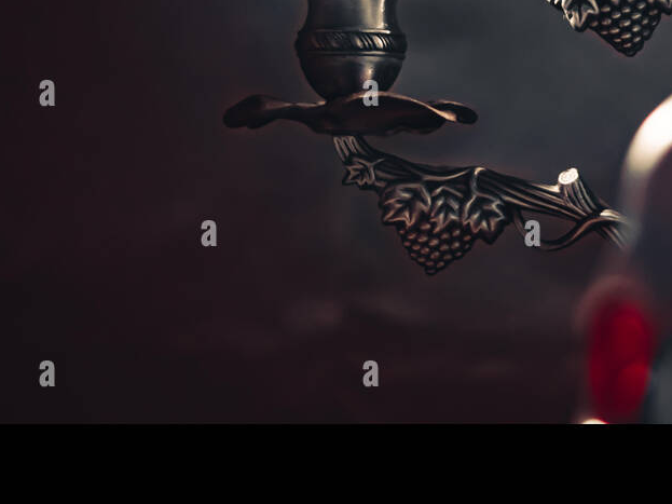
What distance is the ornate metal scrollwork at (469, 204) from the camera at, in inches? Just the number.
22.5
